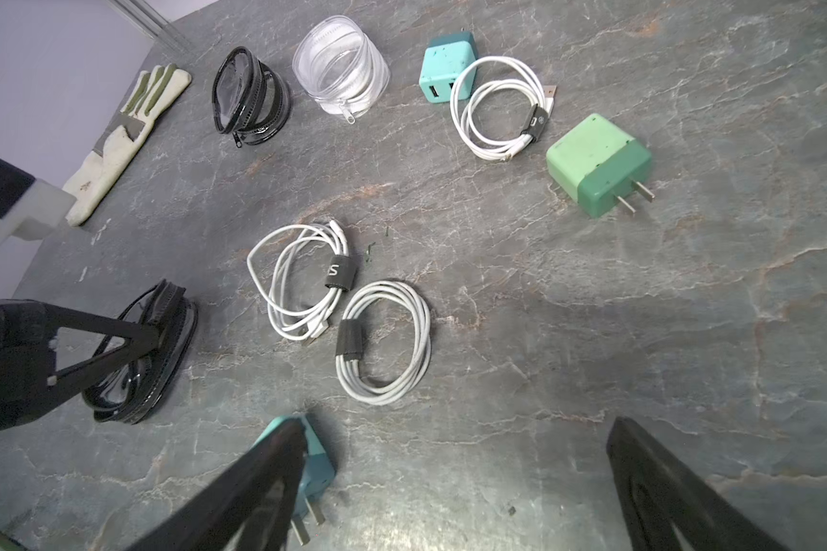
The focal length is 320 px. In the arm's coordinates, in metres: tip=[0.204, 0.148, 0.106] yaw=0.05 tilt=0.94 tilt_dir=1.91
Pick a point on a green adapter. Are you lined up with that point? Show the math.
Green adapter: pixel (597, 166)
Going straight down, the gripper lands at: (518, 428)
Offset right in the picture ≈ 0.060 m
Offset up in the picture ≈ 0.128 m
Picture right, in the arm's axes = (cos(yaw), sin(yaw)) = (cos(0.05), sin(0.05)) = (0.999, 0.050)
Picture up, in the arm's axes = (-sin(yaw), cos(yaw)) = (-0.050, 0.999)
Move = offset right · picture right + offset up · picture up = 0.060 · (0.999, 0.050) + 0.128 · (-0.050, 0.999) = (0.054, 0.131) m
Target = tip + move = (0.204, 0.148) + (0.054, 0.131) = (0.258, 0.279) m
Distance to move = √(0.054² + 0.131²) = 0.142 m
Lined up (within 0.02 m)? 0.142 ≥ 0.02, so no
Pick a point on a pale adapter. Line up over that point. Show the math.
Pale adapter: pixel (448, 69)
Going straight down, the gripper lands at: (518, 428)
Offset right in the picture ≈ -0.034 m
Offset up in the picture ≈ 0.242 m
Picture right, in the arm's axes = (cos(yaw), sin(yaw)) = (cos(0.05), sin(0.05)) = (0.999, 0.050)
Picture up, in the arm's axes = (-sin(yaw), cos(yaw)) = (-0.050, 0.999)
Move = offset right · picture right + offset up · picture up = -0.034 · (0.999, 0.050) + 0.242 · (-0.050, 0.999) = (-0.046, 0.240) m
Target = tip + move = (0.204, 0.148) + (-0.046, 0.240) = (0.158, 0.388) m
Distance to move = √((-0.046)² + 0.240²) = 0.244 m
Lined up already (within 0.02 m)? 0.244 ≥ 0.02, so no
